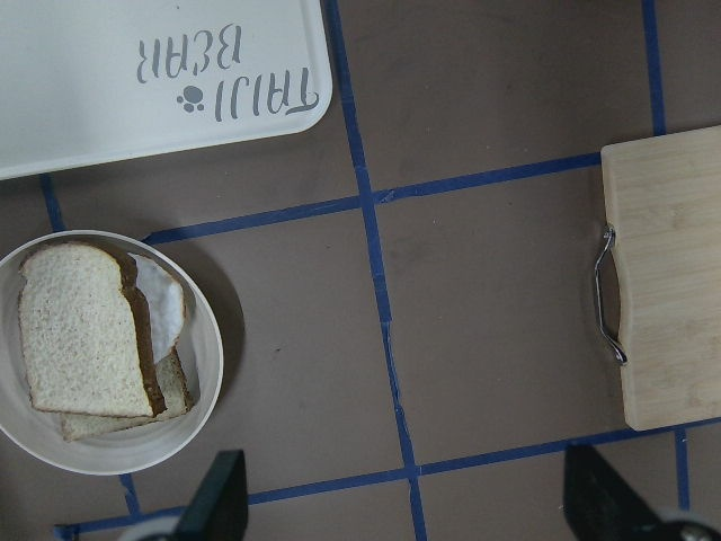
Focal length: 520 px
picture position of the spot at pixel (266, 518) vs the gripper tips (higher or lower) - lower
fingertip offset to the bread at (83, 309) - 21.8 cm left, 0.4 cm up, 22.7 cm forward
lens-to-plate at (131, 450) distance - 43.4 cm
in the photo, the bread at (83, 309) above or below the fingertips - above
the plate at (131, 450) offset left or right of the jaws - 20.5 cm left
